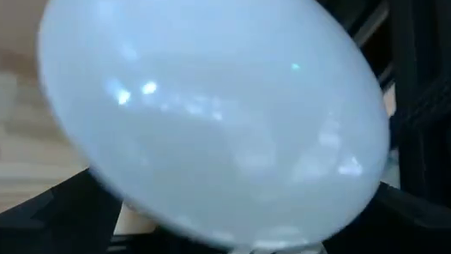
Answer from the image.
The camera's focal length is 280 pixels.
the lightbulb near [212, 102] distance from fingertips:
5.6 centimetres
